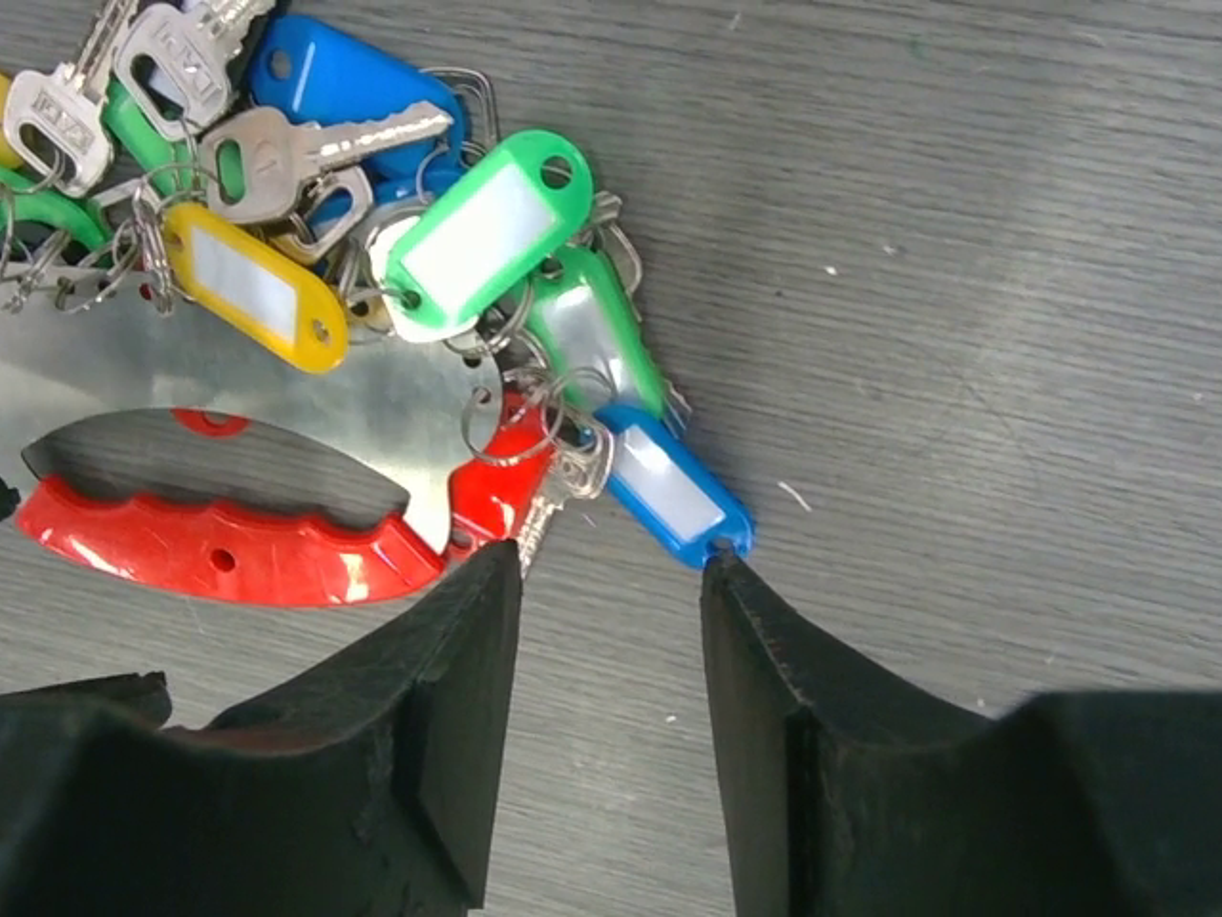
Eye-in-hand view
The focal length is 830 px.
**When swapping the yellow tag near (254, 287) and the blue-tagged key near (665, 486), which object travels toward the left of the frame: the yellow tag near (254, 287) or the blue-tagged key near (665, 486)?**
the blue-tagged key

**Scanning the image right to left, which of the green tag near (512, 209) or the yellow tag near (254, 287) would the arm reach last?**
the yellow tag

